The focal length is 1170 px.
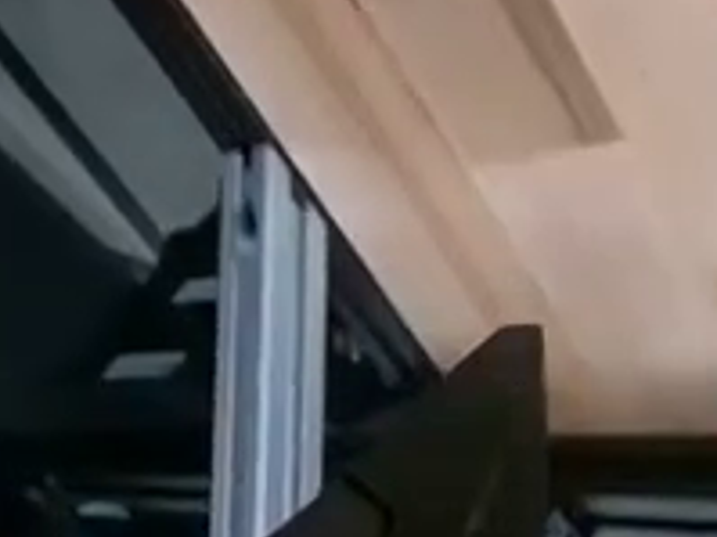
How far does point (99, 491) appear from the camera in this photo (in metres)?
0.481

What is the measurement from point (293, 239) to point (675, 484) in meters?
0.115

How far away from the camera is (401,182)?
0.284 m

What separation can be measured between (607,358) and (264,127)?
0.338 ft

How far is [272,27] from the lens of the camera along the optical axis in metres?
0.272

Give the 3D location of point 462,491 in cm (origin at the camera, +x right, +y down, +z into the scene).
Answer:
(0.7, 1.4, 7.3)

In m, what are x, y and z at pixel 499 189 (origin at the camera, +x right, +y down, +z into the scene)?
(0.033, -0.018, 0.267)

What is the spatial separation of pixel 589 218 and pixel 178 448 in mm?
223

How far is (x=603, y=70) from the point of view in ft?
0.744

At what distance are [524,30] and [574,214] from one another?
1.88 inches

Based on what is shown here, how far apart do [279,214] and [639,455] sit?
11.1 cm

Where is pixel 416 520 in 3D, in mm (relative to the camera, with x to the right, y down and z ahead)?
(4, 15, 70)

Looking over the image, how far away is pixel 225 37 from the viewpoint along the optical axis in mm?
284

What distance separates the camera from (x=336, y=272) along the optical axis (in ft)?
1.041

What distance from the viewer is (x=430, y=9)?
0.792 ft

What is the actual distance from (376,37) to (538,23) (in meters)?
0.042

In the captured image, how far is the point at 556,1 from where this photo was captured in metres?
0.222

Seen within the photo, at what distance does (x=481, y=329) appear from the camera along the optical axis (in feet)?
1.007
